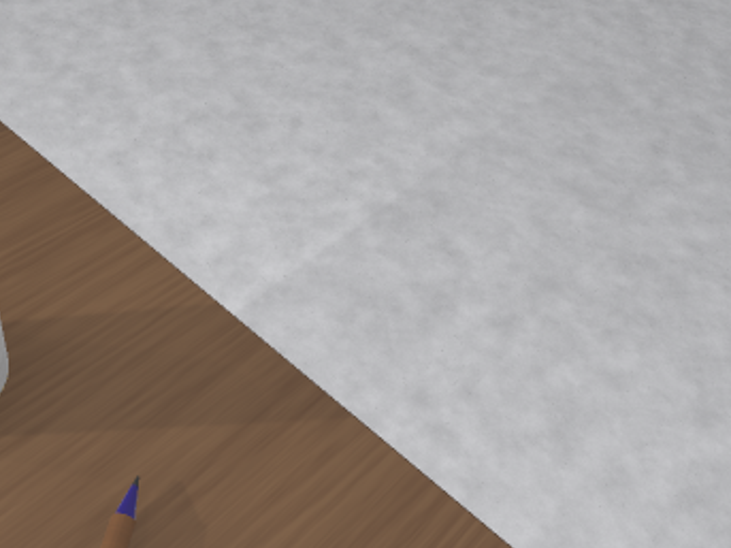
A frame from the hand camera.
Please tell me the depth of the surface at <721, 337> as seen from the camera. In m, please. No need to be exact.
1.7 m.

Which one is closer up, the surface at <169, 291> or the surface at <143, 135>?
The surface at <169, 291>.

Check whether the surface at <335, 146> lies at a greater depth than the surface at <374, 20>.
No.

